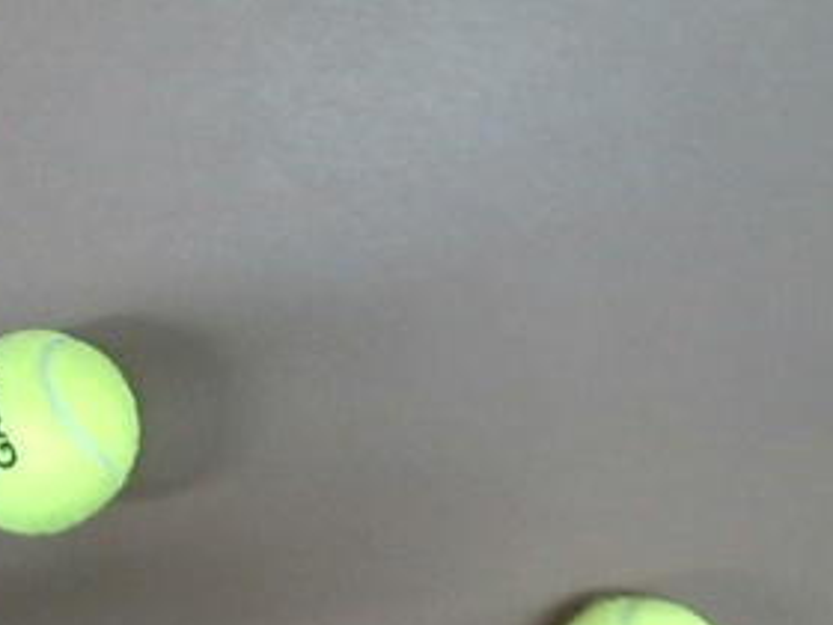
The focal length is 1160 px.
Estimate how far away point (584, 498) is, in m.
0.424
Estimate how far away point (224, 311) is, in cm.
41.5
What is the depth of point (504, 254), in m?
0.412
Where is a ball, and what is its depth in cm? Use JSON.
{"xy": [34, 427], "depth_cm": 35.8}
